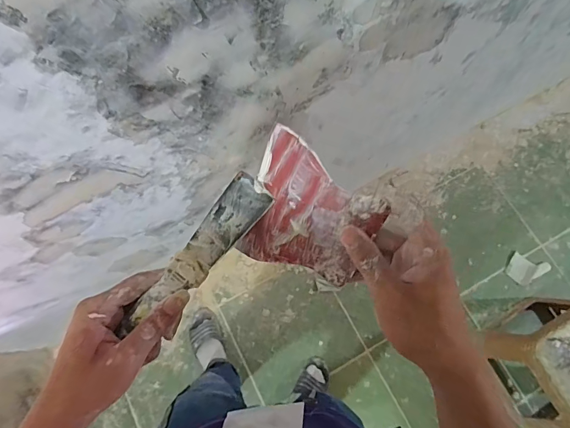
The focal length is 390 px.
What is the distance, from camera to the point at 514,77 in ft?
4.370

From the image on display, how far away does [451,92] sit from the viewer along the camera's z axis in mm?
1144

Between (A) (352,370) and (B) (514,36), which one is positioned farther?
(A) (352,370)

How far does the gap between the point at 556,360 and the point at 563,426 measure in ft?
0.739

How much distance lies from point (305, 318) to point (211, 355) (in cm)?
35.7

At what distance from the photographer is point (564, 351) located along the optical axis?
1012 mm

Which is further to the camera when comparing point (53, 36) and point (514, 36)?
point (514, 36)

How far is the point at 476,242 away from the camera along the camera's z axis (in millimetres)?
1508

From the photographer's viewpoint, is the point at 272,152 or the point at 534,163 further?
the point at 534,163

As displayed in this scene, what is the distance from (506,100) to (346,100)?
1.039m

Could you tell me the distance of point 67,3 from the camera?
0.391 meters

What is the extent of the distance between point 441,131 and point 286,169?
4.045 feet

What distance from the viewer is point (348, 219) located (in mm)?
293

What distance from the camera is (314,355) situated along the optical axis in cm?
140.3

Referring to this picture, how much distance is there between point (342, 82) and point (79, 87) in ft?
1.565

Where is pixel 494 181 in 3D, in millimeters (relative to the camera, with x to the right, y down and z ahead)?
(890, -136, 1584)

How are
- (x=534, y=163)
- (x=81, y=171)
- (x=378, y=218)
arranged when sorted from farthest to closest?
(x=534, y=163) > (x=81, y=171) > (x=378, y=218)

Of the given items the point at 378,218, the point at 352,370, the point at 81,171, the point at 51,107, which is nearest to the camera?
the point at 378,218

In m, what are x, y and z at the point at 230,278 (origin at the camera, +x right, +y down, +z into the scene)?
(-0.205, 0.245, 1.486)

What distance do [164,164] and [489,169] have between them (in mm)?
1427

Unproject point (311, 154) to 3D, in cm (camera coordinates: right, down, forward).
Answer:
(2.0, -4.3, 28.1)

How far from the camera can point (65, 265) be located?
91.8cm

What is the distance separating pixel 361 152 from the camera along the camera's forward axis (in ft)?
3.764
